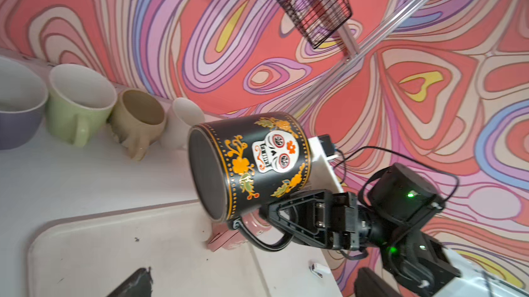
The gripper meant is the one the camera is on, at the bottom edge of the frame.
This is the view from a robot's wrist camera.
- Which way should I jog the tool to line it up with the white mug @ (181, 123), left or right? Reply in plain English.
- I'd say left.
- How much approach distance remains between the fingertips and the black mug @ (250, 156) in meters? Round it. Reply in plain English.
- 0.12 meters from the fingertips.
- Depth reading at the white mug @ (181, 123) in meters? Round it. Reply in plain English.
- It's roughly 0.44 meters from the lens.
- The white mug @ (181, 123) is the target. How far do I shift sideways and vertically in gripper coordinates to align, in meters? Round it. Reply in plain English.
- Move 0.14 meters left and 0.04 meters down.
